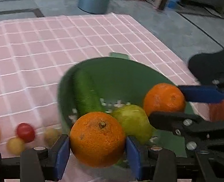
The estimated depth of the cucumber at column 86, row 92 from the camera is 11.2 inches.
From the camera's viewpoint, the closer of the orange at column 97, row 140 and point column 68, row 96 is the orange at column 97, row 140.
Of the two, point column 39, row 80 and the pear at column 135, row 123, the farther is point column 39, row 80.
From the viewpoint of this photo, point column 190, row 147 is 5.3 inches away.
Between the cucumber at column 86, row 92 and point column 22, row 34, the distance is 10.9 inches.
